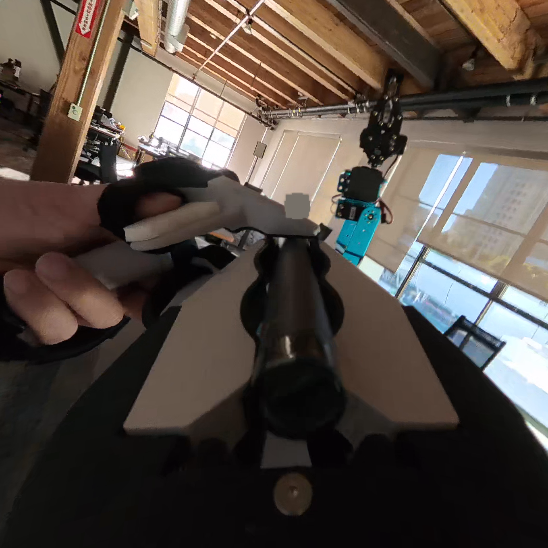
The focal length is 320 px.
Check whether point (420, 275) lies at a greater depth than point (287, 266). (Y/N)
Y.
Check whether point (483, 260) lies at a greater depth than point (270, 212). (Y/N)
Y.
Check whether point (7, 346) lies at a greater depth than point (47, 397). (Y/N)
N.
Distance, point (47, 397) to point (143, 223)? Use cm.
Roughly 184.1 cm.
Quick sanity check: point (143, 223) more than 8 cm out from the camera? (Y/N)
Y.
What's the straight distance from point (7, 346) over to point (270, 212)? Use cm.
Roughly 13.2 cm.
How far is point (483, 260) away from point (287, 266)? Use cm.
Roughly 441.4 cm.
